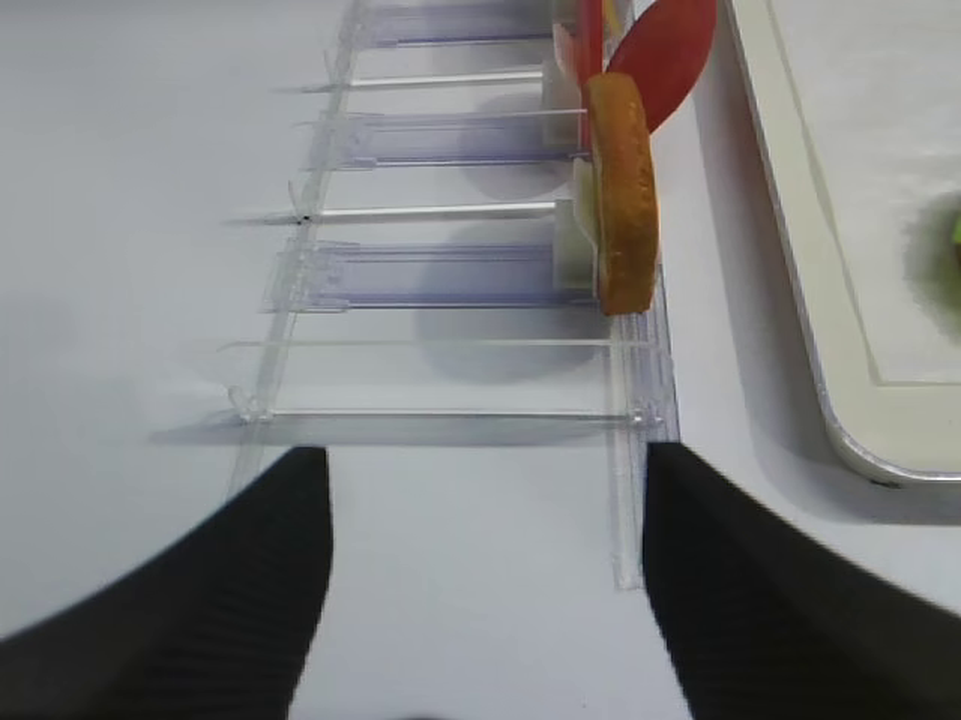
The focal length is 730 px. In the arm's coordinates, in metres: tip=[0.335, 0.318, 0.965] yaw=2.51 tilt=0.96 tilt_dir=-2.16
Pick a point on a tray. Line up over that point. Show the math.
Tray: at (841, 377)
Going straight down, the gripper lands at: (509, 664)
Gap right in the picture ~ 0.142 m
Gap up in the picture ~ 0.108 m
Picture right, in the arm's axes = (cos(yaw), sin(yaw)) = (cos(2.51), sin(2.51)) = (-0.807, 0.590)
Picture up, in the arm's axes = (-sin(yaw), cos(yaw)) = (-0.590, -0.807)
Move = gap right * picture right + gap up * picture up = 0.142 * (-0.807, 0.590) + 0.108 * (-0.590, -0.807) = (-0.178, -0.003) m
Goal = tip + move = (0.335, 0.318) + (-0.178, -0.003) = (0.157, 0.315) m
Distance to move = sqrt((-0.178)**2 + (-0.003)**2) = 0.178 m
Lined up before moving (within 0.02 m)? 0.178 >= 0.02, so no
